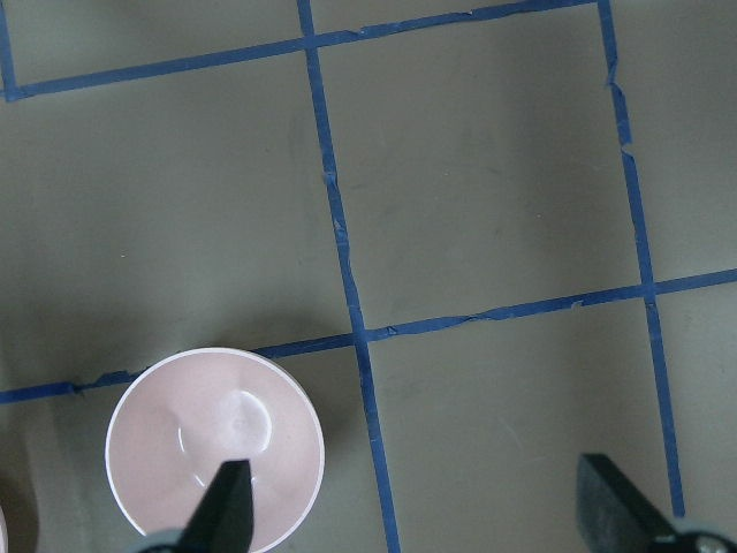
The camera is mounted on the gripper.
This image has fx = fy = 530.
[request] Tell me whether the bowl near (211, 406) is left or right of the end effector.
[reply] left
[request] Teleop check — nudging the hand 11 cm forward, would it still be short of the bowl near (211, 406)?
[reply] yes
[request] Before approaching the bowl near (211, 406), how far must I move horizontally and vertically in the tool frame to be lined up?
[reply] 14.1 cm left and 7.0 cm down
